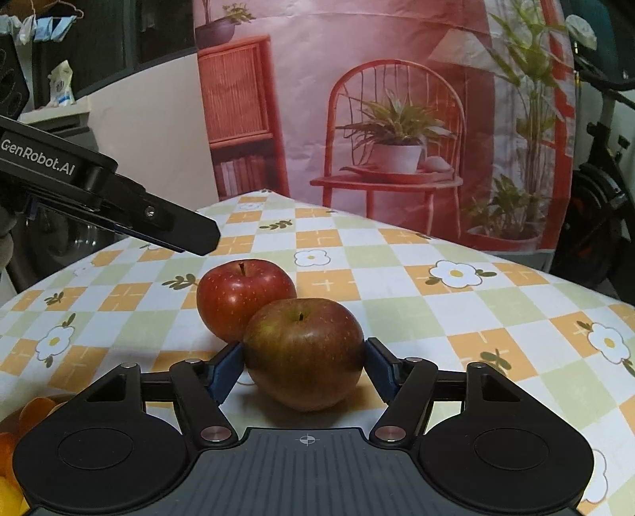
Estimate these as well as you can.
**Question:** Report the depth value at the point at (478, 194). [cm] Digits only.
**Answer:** 79.8

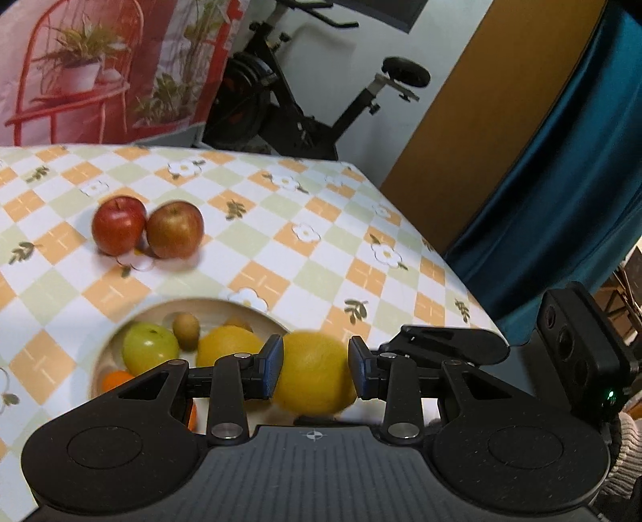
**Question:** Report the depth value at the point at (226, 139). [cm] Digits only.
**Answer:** 136.9

